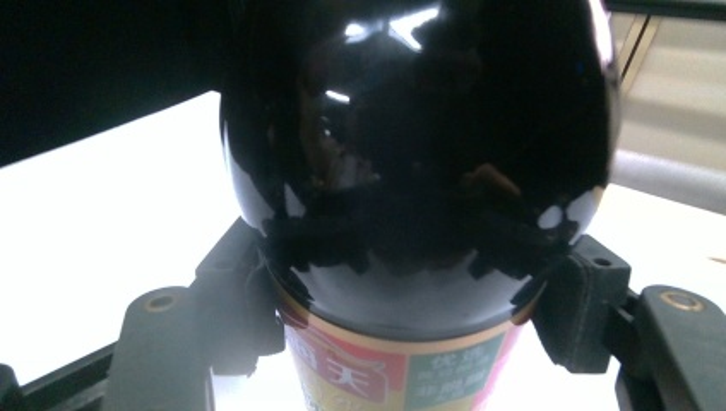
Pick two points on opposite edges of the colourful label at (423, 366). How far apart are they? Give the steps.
Actual size ~ 4.4 cm
Edge pixels: (291, 350), (497, 376)
Size in the image = sqrt((497 - 291)**2 + (376 - 350)**2) = 208 px
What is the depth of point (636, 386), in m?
0.066
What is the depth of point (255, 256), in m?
0.078
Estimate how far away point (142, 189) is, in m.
0.311
